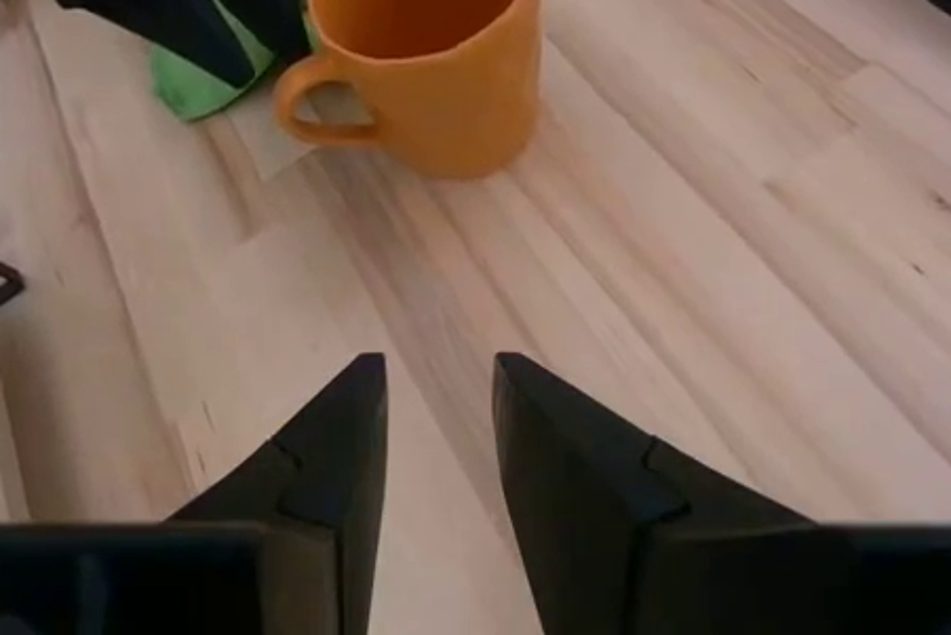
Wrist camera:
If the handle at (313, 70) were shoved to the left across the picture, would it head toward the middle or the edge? The edge.
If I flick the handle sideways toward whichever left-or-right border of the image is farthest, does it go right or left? Right.
